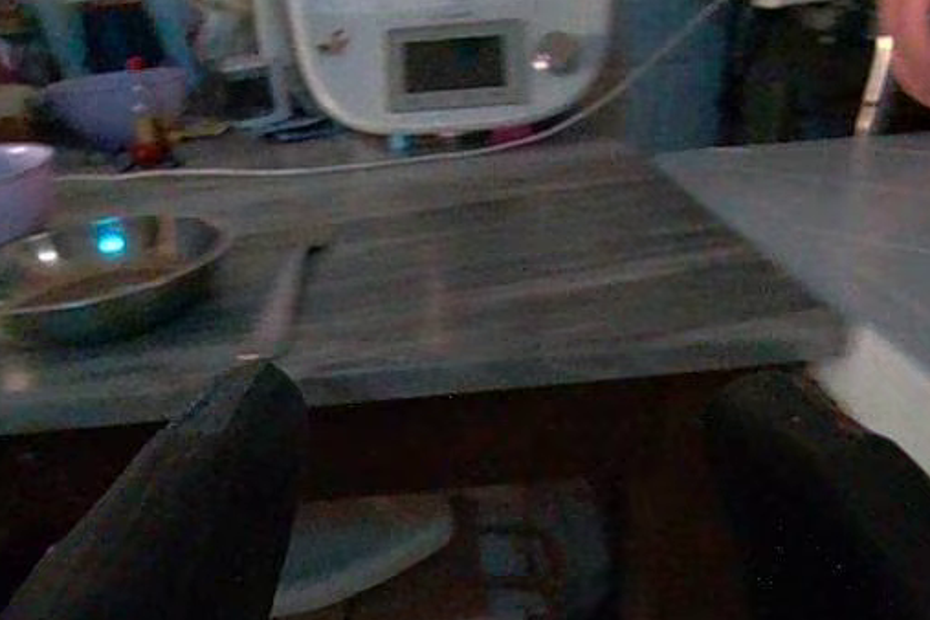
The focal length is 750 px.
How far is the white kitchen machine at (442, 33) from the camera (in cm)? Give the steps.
True span ≈ 28.3 cm
Edges: (292, 33), (611, 33)
Apparent span = 611 − 292 = 319 px
Distance from the camera = focal length × true span ÷ apparent span = 750 × 28.3 ÷ 319 = 66.5 cm
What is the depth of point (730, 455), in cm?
9.4
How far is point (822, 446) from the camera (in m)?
0.076
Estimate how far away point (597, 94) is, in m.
0.660
